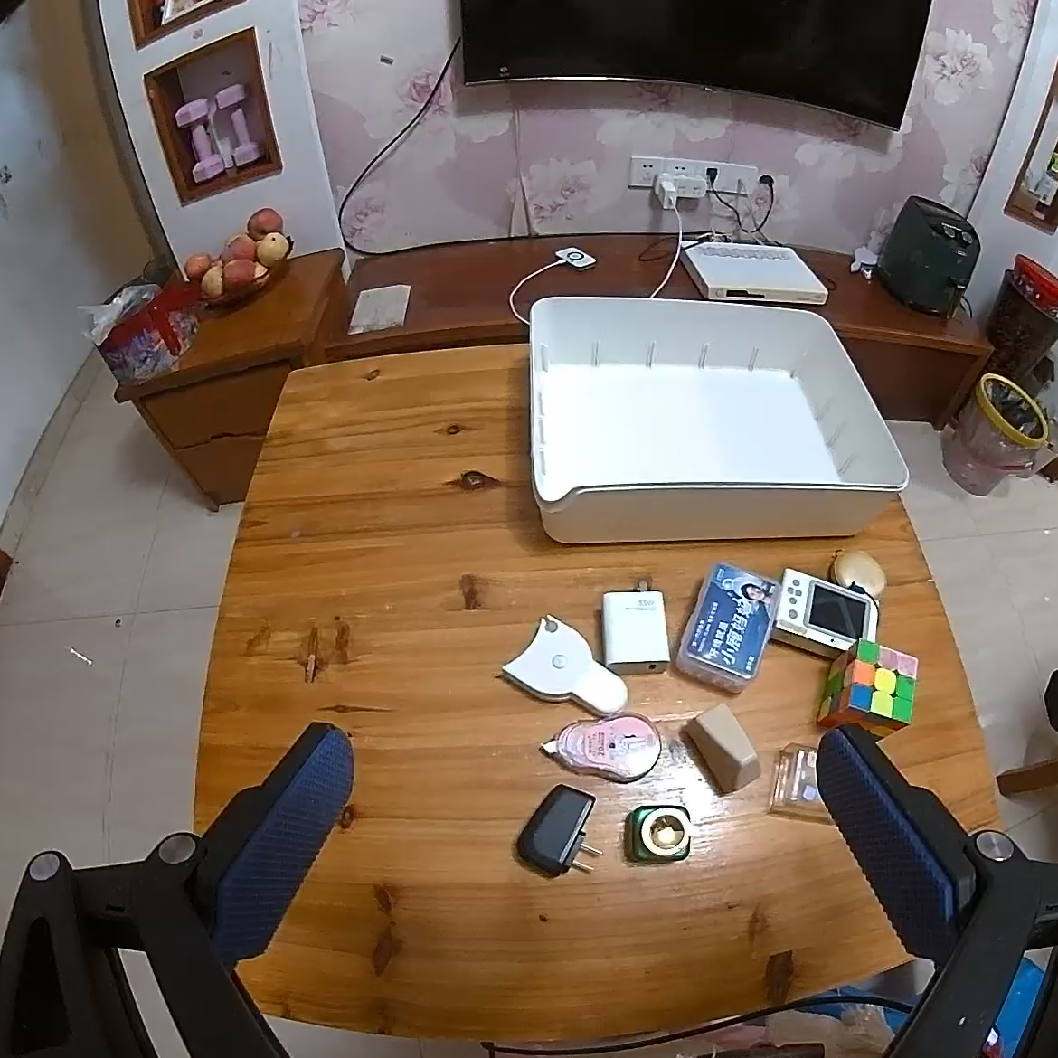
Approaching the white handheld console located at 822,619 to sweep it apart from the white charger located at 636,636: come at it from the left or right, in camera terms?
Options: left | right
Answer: left
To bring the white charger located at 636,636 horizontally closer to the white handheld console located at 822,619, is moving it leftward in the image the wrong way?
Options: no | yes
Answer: yes
